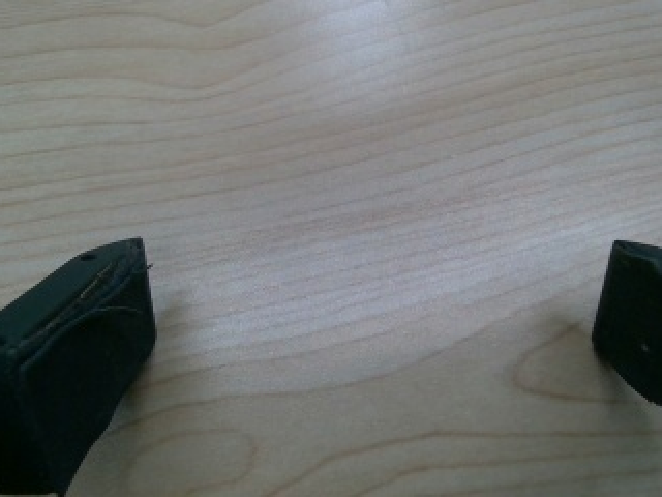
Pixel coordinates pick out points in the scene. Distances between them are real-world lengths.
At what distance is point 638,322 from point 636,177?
0.178 feet

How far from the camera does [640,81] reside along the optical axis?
0.125m

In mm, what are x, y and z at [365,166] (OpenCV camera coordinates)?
(8, -21, 113)

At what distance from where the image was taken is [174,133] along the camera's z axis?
117mm

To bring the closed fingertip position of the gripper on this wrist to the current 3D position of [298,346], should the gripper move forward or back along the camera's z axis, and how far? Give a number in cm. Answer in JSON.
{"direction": "back", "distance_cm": 1.8}

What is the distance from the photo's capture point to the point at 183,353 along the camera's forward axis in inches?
3.68

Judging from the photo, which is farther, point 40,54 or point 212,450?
point 40,54

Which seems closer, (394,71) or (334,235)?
(334,235)

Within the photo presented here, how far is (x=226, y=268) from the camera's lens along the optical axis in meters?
0.101

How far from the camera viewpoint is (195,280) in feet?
0.328

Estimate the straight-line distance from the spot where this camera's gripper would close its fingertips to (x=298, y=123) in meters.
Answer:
0.044

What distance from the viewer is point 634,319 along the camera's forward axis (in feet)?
0.247

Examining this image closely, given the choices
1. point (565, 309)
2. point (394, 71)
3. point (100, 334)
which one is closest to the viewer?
point (100, 334)

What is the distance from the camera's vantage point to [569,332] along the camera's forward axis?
96 mm

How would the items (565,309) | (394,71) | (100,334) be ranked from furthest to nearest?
(394,71), (565,309), (100,334)

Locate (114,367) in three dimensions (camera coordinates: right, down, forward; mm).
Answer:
(-35, 19, 72)

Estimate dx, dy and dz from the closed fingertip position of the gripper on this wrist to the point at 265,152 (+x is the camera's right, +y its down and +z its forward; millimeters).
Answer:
(-26, -31, 2)

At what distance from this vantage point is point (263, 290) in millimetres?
99

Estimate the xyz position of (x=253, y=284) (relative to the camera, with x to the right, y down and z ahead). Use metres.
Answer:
(-0.017, 0.008, 0.100)

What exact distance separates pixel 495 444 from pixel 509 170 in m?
0.064

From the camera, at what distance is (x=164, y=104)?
0.396 ft

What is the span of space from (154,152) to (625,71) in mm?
132

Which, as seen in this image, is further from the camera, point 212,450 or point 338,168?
point 338,168

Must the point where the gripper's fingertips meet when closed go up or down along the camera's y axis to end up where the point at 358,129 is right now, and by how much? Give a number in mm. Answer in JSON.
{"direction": "up", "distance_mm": 38}

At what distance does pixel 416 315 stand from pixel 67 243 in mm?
82

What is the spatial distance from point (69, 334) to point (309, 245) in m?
0.054

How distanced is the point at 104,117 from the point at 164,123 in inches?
0.66
